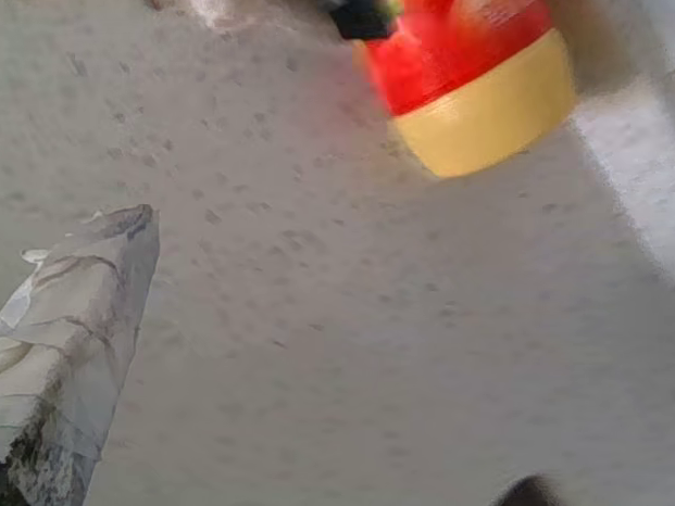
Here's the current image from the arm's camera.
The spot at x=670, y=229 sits 239 mm from the camera.
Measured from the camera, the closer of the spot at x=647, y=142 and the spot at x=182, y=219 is the spot at x=182, y=219.
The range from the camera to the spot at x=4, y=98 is 173 mm.
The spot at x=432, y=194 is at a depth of 212 mm.
